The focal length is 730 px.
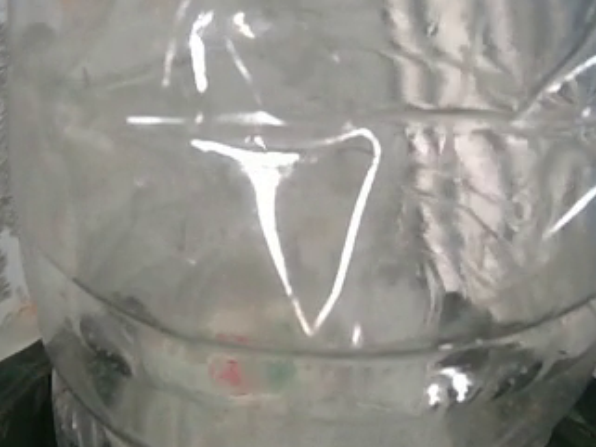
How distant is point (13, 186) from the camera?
11.40 inches

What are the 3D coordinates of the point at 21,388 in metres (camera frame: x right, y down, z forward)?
(-0.036, 0.022, 0.094)

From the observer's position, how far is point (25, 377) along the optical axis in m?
0.099

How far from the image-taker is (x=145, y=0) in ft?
0.991

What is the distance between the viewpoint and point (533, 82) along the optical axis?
30.6cm

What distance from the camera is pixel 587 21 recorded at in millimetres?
312

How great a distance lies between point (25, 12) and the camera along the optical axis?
0.290 m

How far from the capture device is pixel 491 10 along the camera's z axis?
30.8cm

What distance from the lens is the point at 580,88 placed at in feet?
1.014

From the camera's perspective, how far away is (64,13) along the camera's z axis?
29.9cm
